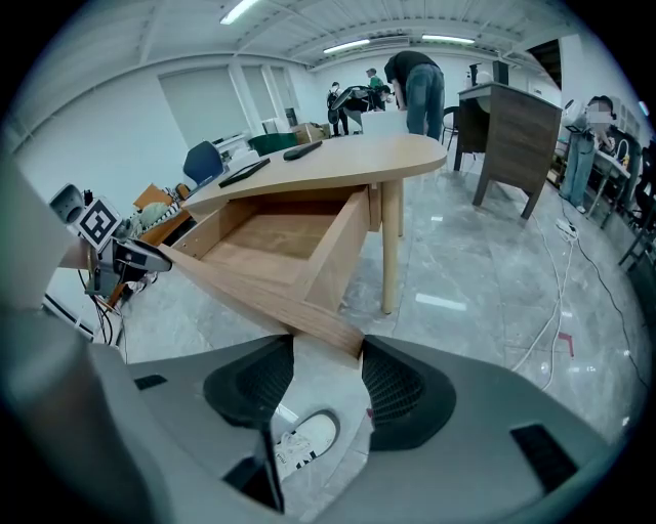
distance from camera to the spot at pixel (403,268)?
58.4 cm

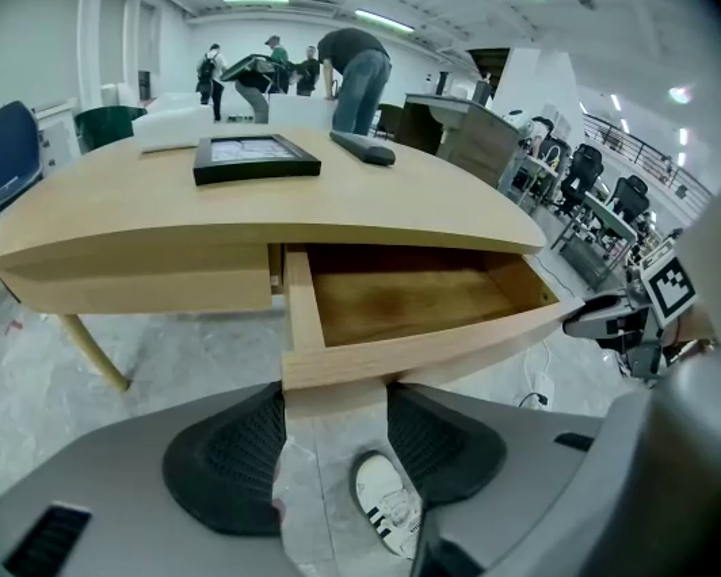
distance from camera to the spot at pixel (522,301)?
21.6 cm

